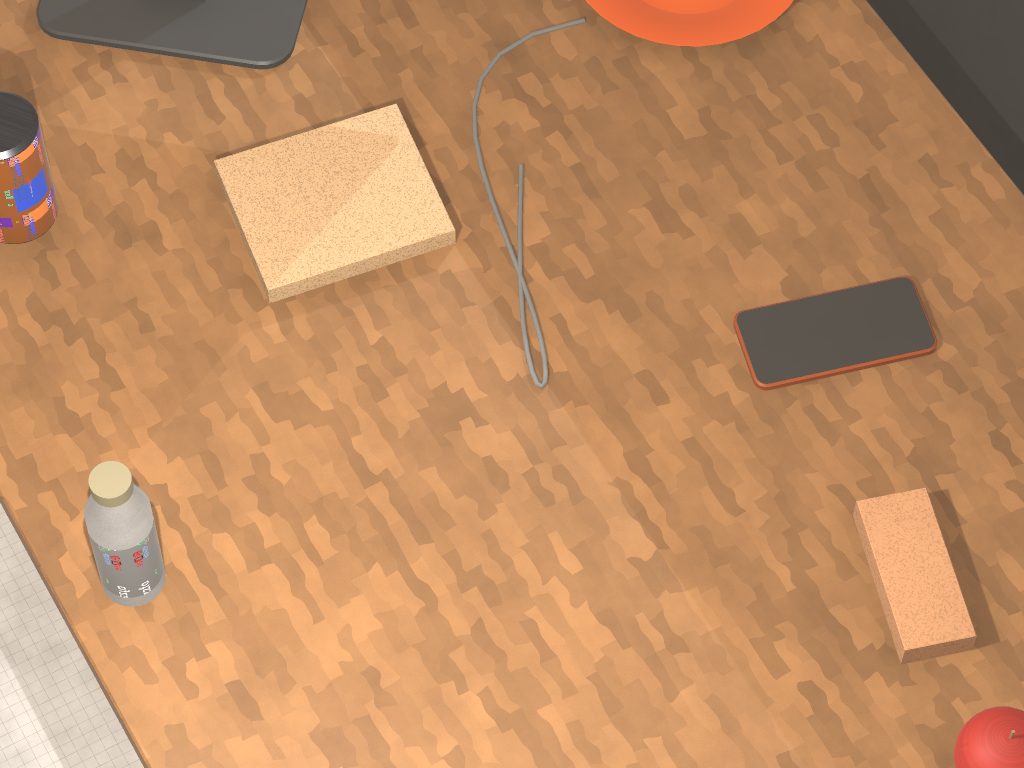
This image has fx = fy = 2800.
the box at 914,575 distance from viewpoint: 6.8 feet.
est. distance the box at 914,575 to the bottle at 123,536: 1.9 feet.
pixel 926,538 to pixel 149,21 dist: 2.6 feet.
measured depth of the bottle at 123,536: 6.5 feet.
